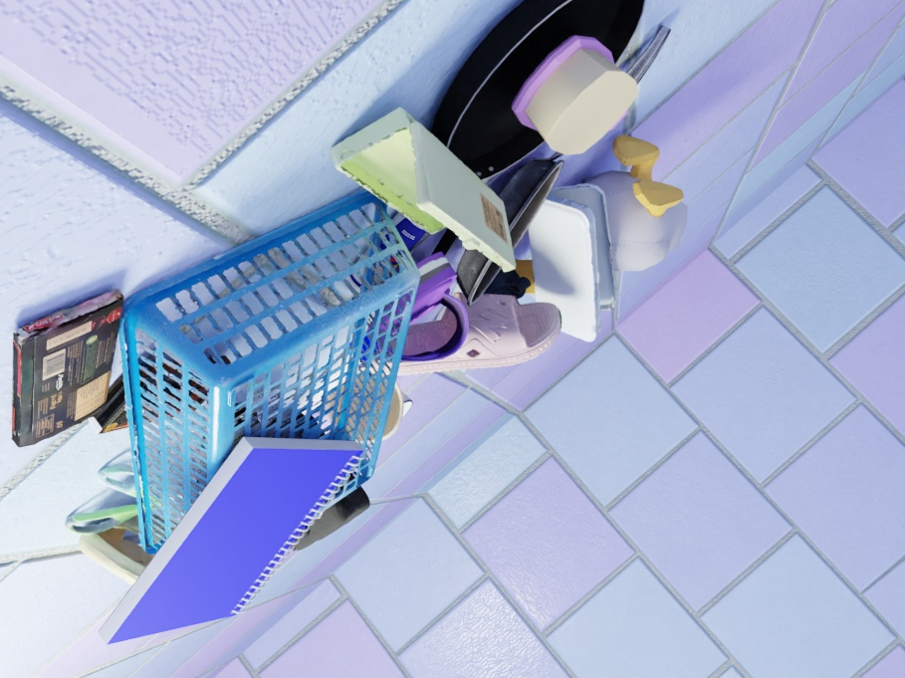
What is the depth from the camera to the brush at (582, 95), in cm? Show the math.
Opposite edges: (526, 126), (606, 47)
Real size parallel to the image plane ~ 10.0 cm
Size in the image = sqrt((606 - 526)**2 + (126 - 47)**2) = 112 px
Focal length ~ 910 px
Depth = focal length * real size / size in the image = 910 * 10.0 / 112 = 81.2 cm
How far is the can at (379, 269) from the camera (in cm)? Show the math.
Opposite edges: (410, 221), (361, 288)
Real size parallel to the image plane ~ 8.0 cm
Size in the image = sqrt((410 - 361)**2 + (288 - 221)**2) = 83 px
Depth = focal length * real size / size in the image = 910 * 8.0 / 83 = 87.7 cm
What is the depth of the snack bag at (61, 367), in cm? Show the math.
Opposite edges: (117, 290), (18, 446)
Real size parallel to the image plane ~ 13.1 cm
Size in the image = sqrt((117 - 18)**2 + (446 - 290)**2) = 185 px
Depth = focal length * real size / size in the image = 910 * 13.1 / 185 = 64.4 cm
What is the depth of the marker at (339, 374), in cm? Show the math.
Opposite edges: (337, 334), (337, 414)
Real size parallel to the image plane ~ 9.6 cm
Size in the image = 414 - 334 = 80 px
Depth = focal length * real size / size in the image = 910 * 9.6 / 80 = 109.2 cm
